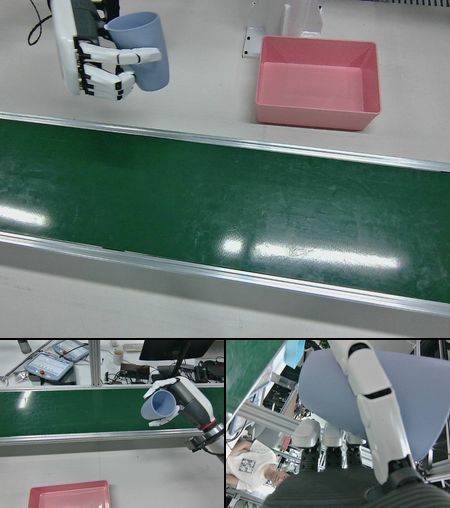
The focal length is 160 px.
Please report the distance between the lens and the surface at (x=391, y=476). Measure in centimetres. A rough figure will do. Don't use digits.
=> seven centimetres
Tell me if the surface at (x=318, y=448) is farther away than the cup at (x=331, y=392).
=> yes
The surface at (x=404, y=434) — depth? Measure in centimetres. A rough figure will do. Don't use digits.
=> seven centimetres
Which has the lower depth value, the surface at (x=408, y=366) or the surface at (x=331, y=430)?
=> the surface at (x=408, y=366)
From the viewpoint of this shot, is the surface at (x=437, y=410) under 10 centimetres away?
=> yes
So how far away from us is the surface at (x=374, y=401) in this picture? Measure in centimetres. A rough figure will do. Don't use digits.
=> seven centimetres
